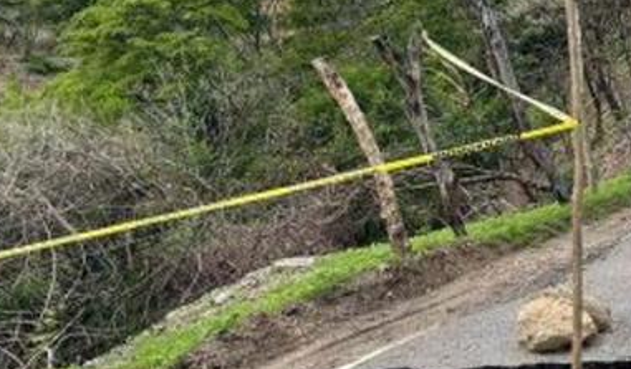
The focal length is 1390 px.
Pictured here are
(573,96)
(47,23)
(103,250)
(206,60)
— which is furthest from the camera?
(47,23)

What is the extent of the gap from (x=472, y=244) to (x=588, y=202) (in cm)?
159

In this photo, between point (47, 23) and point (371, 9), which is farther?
point (47, 23)

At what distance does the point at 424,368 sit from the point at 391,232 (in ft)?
8.24

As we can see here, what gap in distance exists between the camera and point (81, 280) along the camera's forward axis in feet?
45.0

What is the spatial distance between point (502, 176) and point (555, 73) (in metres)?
11.3

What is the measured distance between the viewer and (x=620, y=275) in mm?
9288

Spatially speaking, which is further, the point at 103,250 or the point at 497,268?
the point at 103,250

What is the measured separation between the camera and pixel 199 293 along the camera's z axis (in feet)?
45.9

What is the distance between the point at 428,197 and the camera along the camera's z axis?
18.0 m

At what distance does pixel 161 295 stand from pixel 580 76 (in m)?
9.26

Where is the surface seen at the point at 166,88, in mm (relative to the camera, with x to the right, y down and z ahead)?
(-2192, -1420, 20915)

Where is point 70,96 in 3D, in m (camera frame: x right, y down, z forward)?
(-3.83, -1.38, 22.33)

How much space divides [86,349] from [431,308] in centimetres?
484

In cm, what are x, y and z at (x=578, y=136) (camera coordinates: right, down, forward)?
(108, -20, 567)

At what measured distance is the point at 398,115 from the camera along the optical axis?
21.1m

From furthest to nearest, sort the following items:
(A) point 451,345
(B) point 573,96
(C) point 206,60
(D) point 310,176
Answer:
(C) point 206,60 > (D) point 310,176 > (A) point 451,345 > (B) point 573,96

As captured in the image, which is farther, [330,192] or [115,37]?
[115,37]

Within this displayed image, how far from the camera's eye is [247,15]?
25606 millimetres

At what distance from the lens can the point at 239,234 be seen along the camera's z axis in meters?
14.2

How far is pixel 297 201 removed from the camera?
50.5ft

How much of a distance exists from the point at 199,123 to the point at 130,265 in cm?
478

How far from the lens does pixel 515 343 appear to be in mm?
7896
